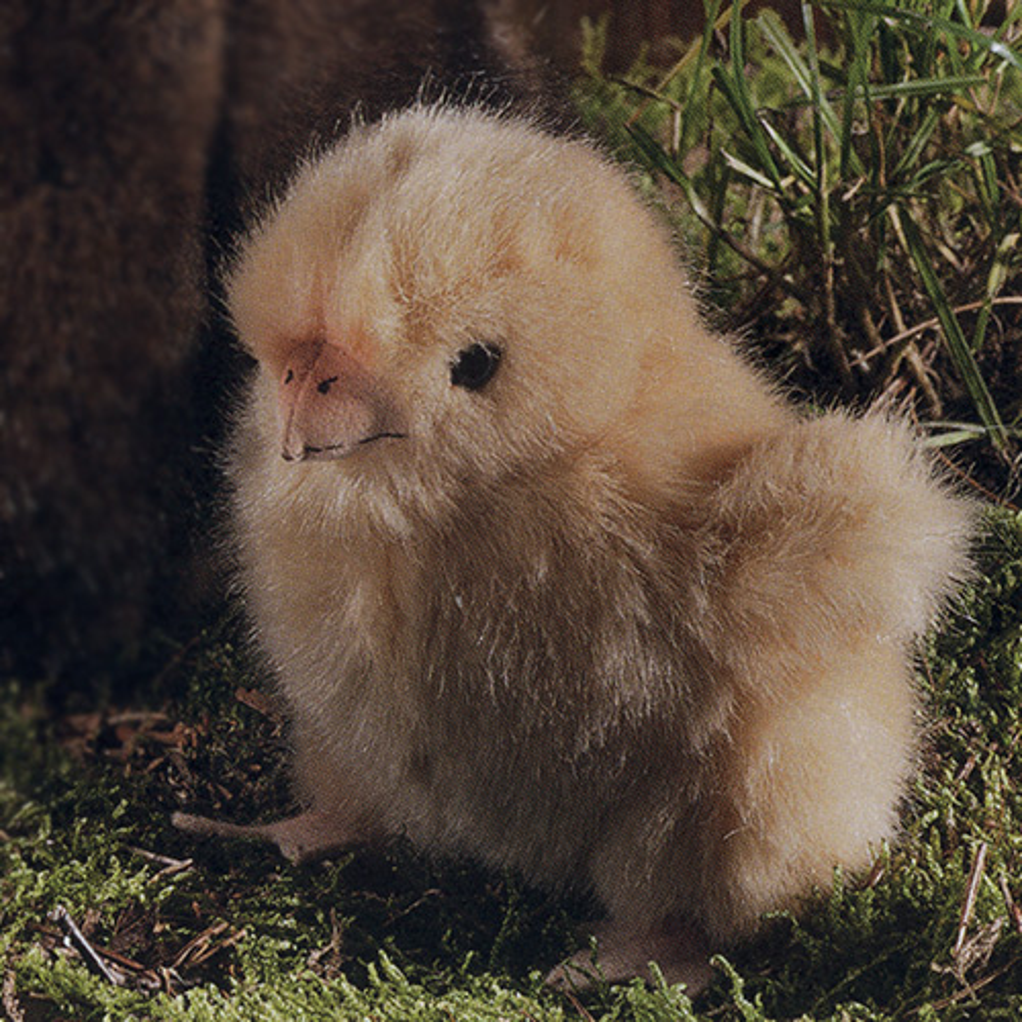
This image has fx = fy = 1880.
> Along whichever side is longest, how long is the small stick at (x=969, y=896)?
I'd say 0.6 in.
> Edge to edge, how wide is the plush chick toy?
It's about 4.3 in across.
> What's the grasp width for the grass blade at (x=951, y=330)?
Around 0.1 in across.
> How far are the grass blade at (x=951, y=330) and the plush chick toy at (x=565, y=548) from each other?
They're about 2.8 in apart.
